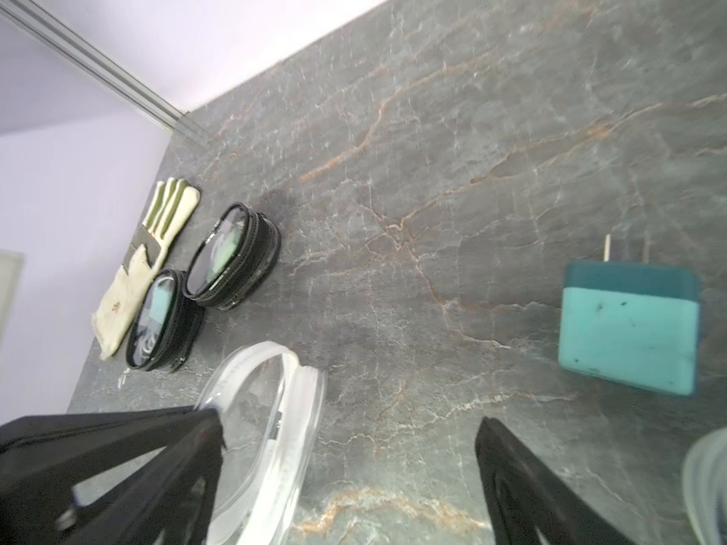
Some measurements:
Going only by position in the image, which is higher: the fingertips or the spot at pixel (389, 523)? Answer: The fingertips.
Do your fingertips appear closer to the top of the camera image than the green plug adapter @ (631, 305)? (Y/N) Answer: N.
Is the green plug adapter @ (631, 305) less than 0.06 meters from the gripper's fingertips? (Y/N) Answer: N.
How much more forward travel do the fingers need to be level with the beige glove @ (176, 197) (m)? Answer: 0.370 meters.
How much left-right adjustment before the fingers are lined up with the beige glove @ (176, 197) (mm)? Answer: 249 millimeters left.
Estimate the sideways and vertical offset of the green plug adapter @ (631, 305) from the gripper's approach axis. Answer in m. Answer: 0.112 meters right / 0.020 meters up.
